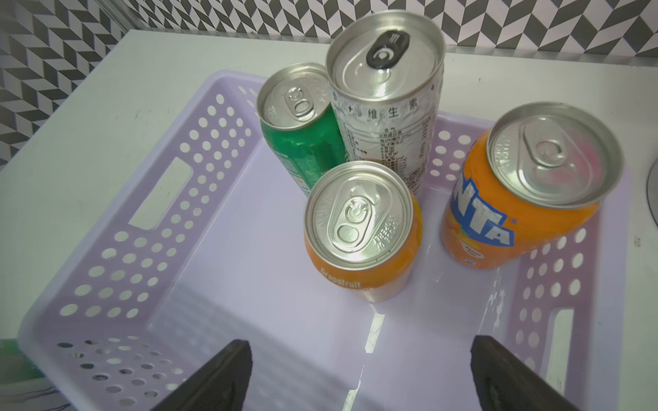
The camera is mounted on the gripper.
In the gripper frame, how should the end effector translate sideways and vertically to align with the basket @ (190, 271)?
17.1 centimeters left; 7.3 centimeters down
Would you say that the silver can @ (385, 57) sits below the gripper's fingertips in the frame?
no
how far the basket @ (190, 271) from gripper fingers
22.8 centimeters
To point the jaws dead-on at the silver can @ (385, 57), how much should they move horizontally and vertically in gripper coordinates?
1.4 centimeters right; 10.2 centimeters up
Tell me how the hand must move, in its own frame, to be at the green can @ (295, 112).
3.6 centimeters left; 7.7 centimeters up; 9.5 centimeters forward
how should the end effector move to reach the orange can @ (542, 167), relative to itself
8.7 centimeters right; 5.8 centimeters up; 4.4 centimeters forward
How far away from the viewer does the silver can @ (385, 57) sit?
11.2 centimeters
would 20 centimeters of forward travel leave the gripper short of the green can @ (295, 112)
no
